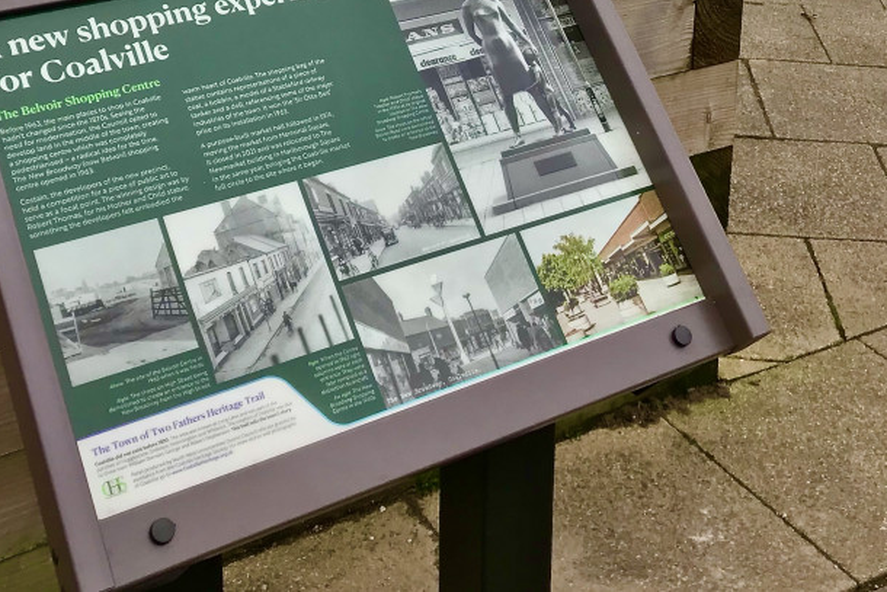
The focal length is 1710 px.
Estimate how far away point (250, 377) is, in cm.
208.4
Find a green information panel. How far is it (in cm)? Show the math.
Pixel: (313, 197)
Edge pixels: (28, 249), (633, 144)
Span in pixels = sqrt((633 - 28)^2 + (249 - 144)^2) = 614 px
Actual span: about 77.7 cm
Depth = focal length * actual span / span in pixels = 1710 * 77.7 / 614 = 216.4 cm
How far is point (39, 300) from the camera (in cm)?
202.0
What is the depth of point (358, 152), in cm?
219.9
